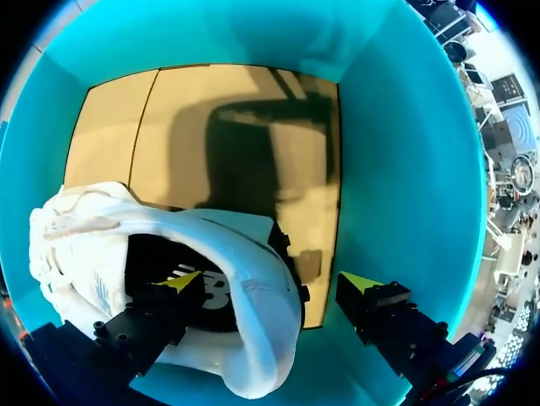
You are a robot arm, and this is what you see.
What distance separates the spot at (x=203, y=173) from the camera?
around 15.7 cm
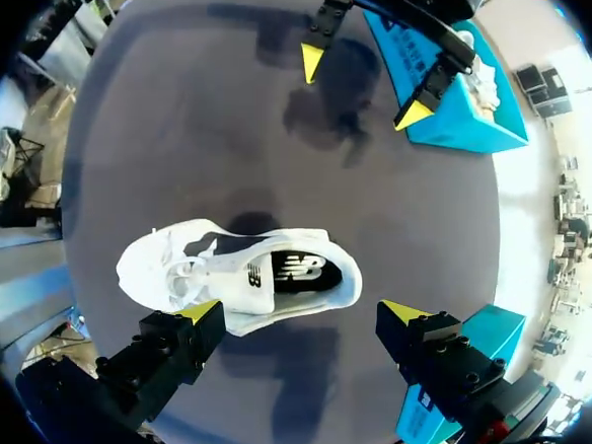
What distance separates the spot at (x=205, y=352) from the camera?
around 7.7 cm
